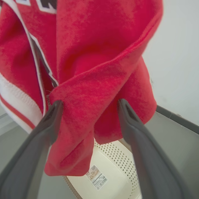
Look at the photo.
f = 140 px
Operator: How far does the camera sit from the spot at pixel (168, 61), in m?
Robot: 0.719 metres
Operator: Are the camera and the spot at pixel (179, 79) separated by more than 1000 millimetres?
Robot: No
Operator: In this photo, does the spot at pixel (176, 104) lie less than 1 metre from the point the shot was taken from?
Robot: Yes
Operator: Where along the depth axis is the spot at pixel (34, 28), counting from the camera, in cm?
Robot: 9.9 centimetres
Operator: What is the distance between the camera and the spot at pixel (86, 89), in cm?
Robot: 11.0 centimetres
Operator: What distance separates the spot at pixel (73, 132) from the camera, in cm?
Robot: 12.1 centimetres
